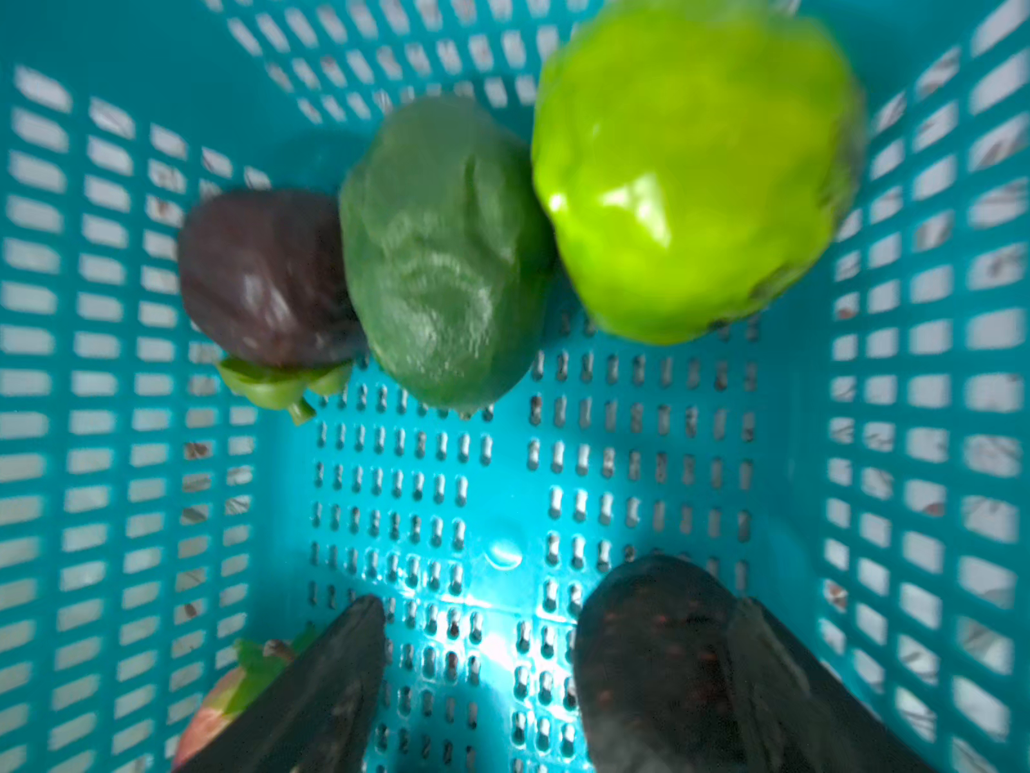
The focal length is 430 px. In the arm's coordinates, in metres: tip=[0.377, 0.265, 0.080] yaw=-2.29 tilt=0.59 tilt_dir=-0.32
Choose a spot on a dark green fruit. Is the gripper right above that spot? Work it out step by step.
Dark green fruit: pixel (445, 255)
Going straight down, the gripper lands at: (593, 545)
Offset right in the image ≈ -0.024 m
Offset up in the image ≈ 0.077 m
Image right, in the arm's axes = (cos(yaw), sin(yaw)) = (cos(-2.29), sin(-2.29)) = (-0.659, -0.752)
Image up, in the arm's axes = (-sin(yaw), cos(yaw)) = (0.752, -0.659)
Move = offset right · image right + offset up · image up = -0.024 · (-0.659, -0.752) + 0.077 · (0.752, -0.659) = (0.074, -0.033) m
Target = tip + move = (0.377, 0.265) + (0.074, -0.033) = (0.451, 0.232) m
Length of the move = √(0.074² + (-0.033)²) = 0.081 m
Lined up (within 0.02 m)? 0.081 ≥ 0.02, so no
